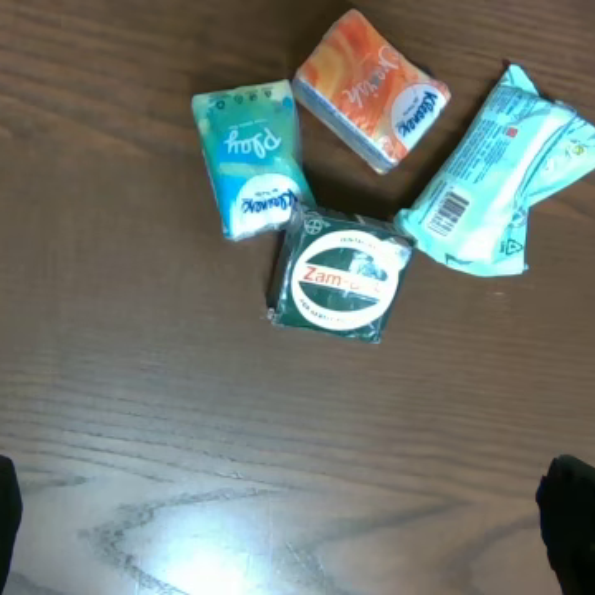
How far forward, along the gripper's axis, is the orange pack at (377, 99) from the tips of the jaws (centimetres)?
around 23.0 centimetres
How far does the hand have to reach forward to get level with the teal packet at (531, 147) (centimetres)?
around 22.6 centimetres
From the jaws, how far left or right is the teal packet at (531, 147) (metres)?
right: 0.138 metres
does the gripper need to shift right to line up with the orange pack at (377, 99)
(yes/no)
yes
